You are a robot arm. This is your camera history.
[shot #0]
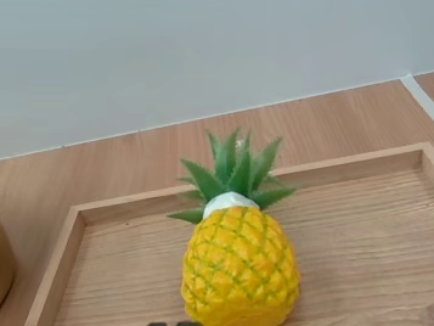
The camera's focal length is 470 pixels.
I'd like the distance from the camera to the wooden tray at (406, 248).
10.4 inches
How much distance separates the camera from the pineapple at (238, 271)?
8.1 inches
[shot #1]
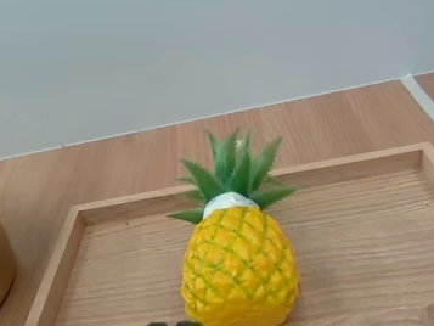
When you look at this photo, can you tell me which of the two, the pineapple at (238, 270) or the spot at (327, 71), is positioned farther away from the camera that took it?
The spot at (327, 71)
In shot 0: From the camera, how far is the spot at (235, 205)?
9.8 inches
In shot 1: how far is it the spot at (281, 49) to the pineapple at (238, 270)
11.2 inches
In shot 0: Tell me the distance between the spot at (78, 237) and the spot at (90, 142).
6.9 inches
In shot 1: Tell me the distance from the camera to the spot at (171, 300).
10.6 inches
